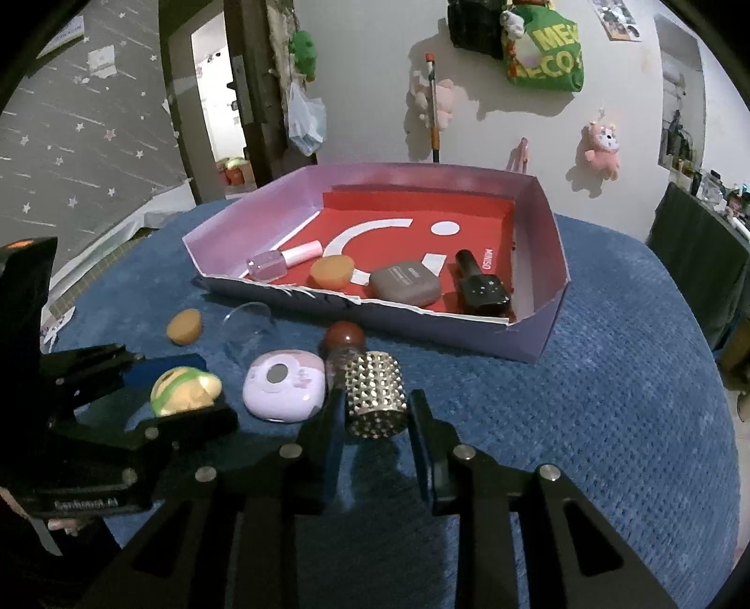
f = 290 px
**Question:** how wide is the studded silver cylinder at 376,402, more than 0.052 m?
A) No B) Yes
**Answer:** A

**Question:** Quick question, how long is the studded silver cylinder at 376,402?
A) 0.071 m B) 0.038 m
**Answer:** B

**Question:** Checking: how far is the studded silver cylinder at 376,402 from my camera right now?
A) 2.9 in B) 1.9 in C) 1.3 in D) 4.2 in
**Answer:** D

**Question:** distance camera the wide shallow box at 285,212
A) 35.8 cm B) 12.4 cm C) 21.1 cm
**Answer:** A

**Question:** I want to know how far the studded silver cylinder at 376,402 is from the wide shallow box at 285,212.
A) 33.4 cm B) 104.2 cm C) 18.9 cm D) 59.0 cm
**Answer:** A

